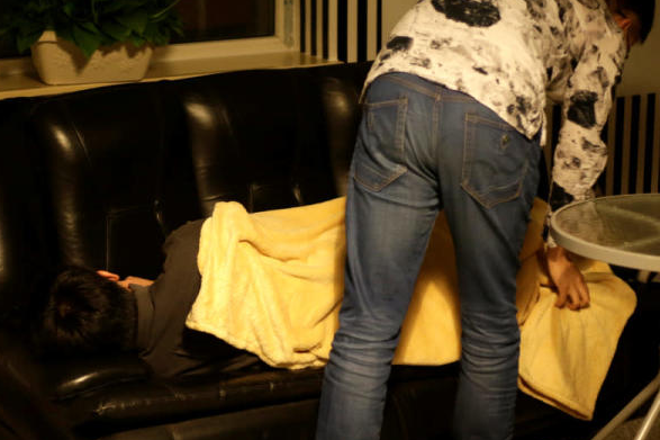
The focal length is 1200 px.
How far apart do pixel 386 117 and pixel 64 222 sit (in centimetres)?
82

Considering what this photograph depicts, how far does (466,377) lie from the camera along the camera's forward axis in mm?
2420

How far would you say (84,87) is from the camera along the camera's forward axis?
3081 millimetres

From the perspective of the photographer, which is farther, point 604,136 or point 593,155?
point 604,136

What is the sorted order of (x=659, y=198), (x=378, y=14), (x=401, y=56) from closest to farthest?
(x=401, y=56)
(x=659, y=198)
(x=378, y=14)

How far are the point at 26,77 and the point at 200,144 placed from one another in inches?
26.8

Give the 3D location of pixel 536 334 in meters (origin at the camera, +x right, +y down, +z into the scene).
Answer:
(0.45, 0.25, 2.64)

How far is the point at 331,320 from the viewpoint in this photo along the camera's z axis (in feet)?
8.28

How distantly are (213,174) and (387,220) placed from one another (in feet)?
2.32

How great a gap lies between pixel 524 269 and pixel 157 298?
83cm

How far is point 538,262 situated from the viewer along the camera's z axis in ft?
9.04

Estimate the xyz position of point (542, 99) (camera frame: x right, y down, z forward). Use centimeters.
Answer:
(39, -22, 225)

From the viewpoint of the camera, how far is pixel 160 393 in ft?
7.47

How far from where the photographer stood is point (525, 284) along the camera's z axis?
268cm

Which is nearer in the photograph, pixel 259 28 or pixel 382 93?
pixel 382 93

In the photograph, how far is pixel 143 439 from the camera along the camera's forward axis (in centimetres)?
227

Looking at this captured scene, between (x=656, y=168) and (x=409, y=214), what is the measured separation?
7.42 feet

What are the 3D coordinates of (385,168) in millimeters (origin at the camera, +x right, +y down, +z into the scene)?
(101, -95, 2205)

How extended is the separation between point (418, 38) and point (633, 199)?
0.81 meters

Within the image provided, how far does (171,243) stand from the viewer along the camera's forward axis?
251cm

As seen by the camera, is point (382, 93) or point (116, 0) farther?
point (116, 0)

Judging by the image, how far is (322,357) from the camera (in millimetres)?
2496

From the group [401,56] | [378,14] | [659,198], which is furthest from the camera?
[378,14]
